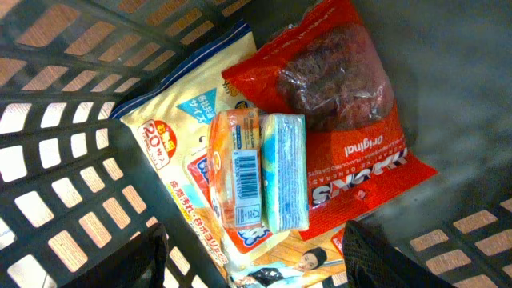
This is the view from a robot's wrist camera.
Should the end effector go left or right so it's aligned with the snack bag at 314,75?
Answer:
My answer: right.
What depth would a depth sensor at the camera report for the snack bag at 314,75? [cm]
Answer:
Somewhere near 18.3 centimetres.
The snack bag at 314,75: how far above or below the gripper axis, as the wrist camera sees it? [cm]
Answer:
3.6 centimetres up relative to the gripper axis.
